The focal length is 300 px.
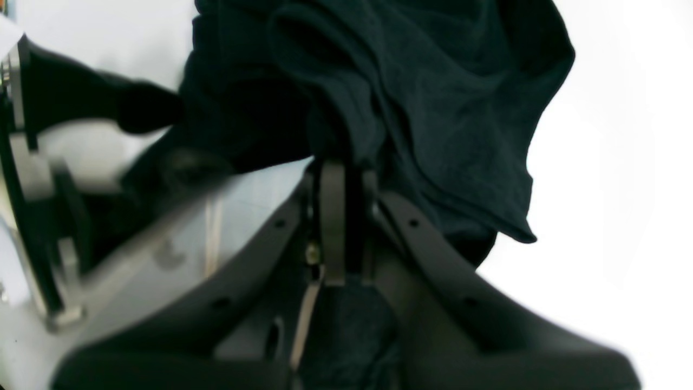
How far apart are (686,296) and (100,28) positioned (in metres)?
0.493

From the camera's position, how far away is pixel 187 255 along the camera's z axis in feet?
0.636

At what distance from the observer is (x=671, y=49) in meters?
0.279

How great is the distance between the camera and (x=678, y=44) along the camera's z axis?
282 millimetres

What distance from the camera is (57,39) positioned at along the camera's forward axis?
22.9 cm

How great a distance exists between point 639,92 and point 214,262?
1.251 feet

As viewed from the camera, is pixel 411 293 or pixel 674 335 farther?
pixel 674 335

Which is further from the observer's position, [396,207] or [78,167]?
[78,167]

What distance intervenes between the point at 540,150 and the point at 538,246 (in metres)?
0.078

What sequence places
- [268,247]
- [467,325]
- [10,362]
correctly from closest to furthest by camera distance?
1. [467,325]
2. [268,247]
3. [10,362]

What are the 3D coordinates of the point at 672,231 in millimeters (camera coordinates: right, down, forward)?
(254, 28, 227)

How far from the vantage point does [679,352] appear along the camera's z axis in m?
0.204

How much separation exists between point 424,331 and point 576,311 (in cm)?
20.8

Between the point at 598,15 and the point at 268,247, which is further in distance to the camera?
the point at 598,15

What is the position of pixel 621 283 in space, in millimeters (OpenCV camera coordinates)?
(201, 64, 214)

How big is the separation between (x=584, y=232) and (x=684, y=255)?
0.268 feet

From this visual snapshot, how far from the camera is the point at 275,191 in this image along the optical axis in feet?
0.681

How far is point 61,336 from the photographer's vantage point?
0.179 m

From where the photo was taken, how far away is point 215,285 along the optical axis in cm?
6.1

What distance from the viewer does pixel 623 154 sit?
0.244 meters

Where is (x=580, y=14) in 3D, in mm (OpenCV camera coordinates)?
(226, -175, 283)

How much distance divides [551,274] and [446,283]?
0.200m

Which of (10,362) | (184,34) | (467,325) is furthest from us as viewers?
(184,34)
